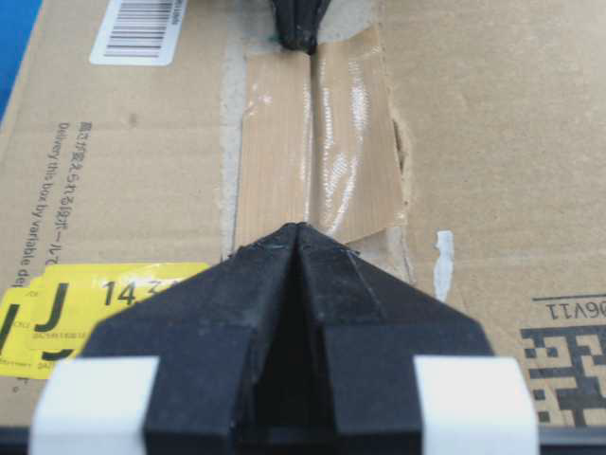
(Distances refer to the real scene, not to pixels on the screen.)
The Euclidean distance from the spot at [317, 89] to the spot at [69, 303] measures 95 millimeters.
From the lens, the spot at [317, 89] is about 185 millimeters away.
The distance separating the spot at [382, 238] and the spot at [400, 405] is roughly 96 millimeters.
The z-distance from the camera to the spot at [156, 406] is 63 millimeters.
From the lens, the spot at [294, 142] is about 175 millimeters away.
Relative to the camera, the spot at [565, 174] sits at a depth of 162 millimeters.
